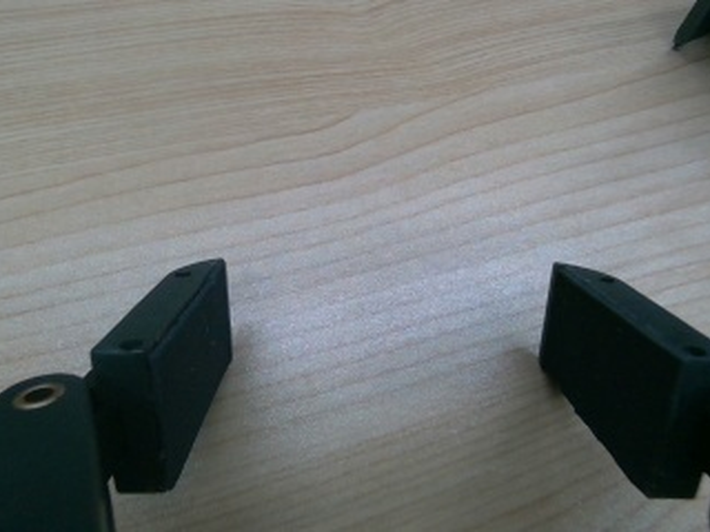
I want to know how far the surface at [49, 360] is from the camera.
Maybe 10.4 centimetres.
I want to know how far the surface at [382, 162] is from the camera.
Maybe 13.4 centimetres.
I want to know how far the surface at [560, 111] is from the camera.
Maybe 14.6 centimetres.
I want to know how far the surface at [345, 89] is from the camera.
Maybe 14.7 centimetres.
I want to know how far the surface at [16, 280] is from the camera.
Maybe 11.2 centimetres.
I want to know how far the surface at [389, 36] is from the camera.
Maybe 16.1 centimetres.
